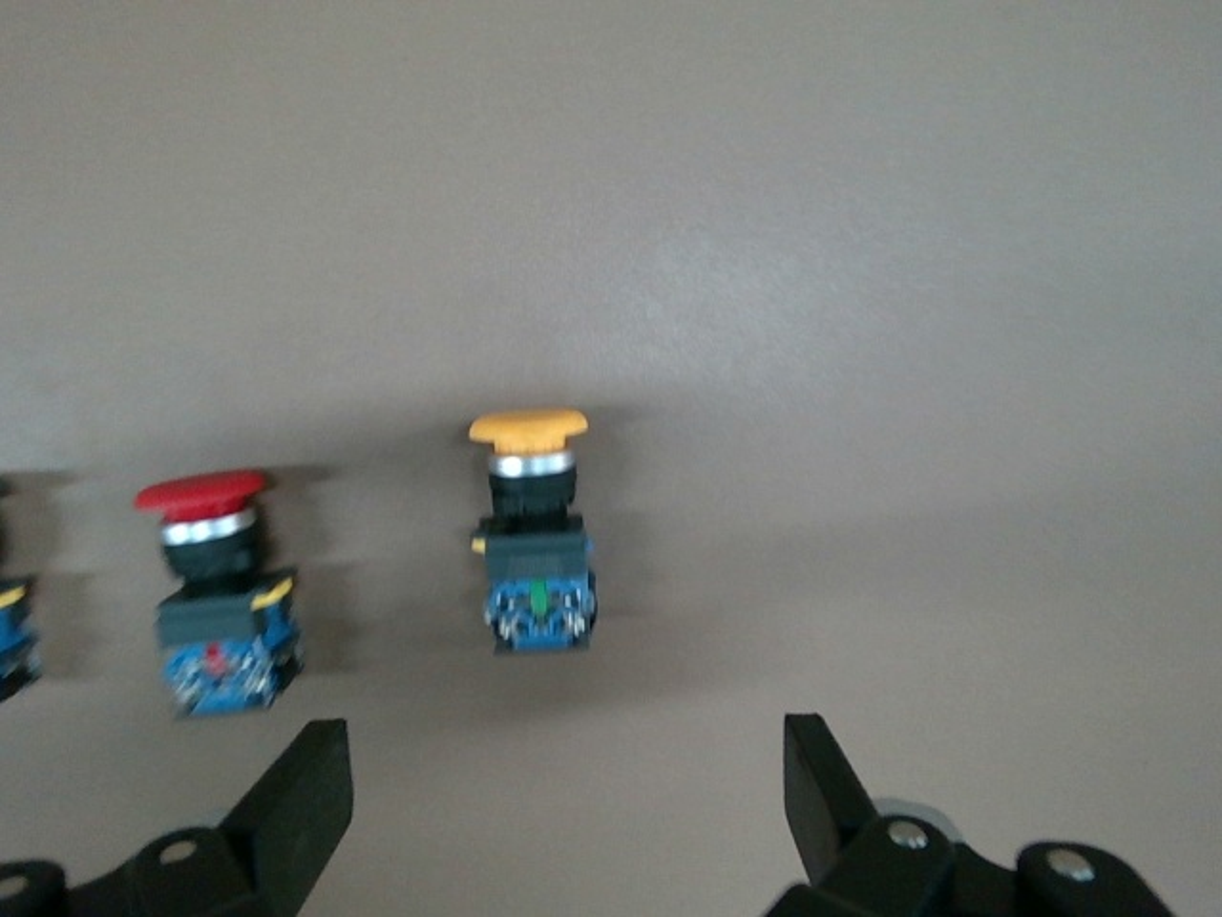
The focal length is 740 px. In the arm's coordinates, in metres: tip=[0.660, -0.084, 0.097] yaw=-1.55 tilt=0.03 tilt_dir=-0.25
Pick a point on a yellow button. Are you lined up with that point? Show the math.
Yellow button: at (535, 545)
Spot straight below the gripper: (579, 616)
Offset right in the picture ≈ -0.014 m
Offset up in the picture ≈ 0.024 m
Picture right, in the arm's axes = (cos(yaw), sin(yaw)) = (cos(-1.55), sin(-1.55)) = (0.021, -1.000)
Picture up, in the arm's axes = (-sin(yaw), cos(yaw)) = (1.000, 0.021)
Move = offset right × picture right + offset up × picture up = -0.014 × (0.021, -1.000) + 0.024 × (1.000, 0.021) = (0.024, 0.015) m
Goal = tip + move = (0.660, -0.084) + (0.024, 0.015) = (0.684, -0.069) m
Distance to move = √(0.024² + 0.015²) = 0.028 m
Lined up (within 0.02 m)? 0.028 ≥ 0.02, so no
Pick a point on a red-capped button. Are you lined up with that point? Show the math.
Red-capped button: at (214, 593)
Spot straight below the gripper: (579, 616)
Offset right in the picture ≈ -0.125 m
Offset up in the picture ≈ 0.010 m
Picture right, in the arm's axes = (cos(yaw), sin(yaw)) = (cos(-1.55), sin(-1.55)) = (0.021, -1.000)
Picture up, in the arm's axes = (-sin(yaw), cos(yaw)) = (1.000, 0.021)
Move = offset right × picture right + offset up × picture up = -0.125 × (0.021, -1.000) + 0.010 × (1.000, 0.021) = (0.007, 0.125) m
Goal = tip + move = (0.660, -0.084) + (0.007, 0.125) = (0.667, 0.041) m
Distance to move = √(0.007² + 0.125²) = 0.125 m
Lined up (within 0.02 m)? 0.125 ≥ 0.02, so no
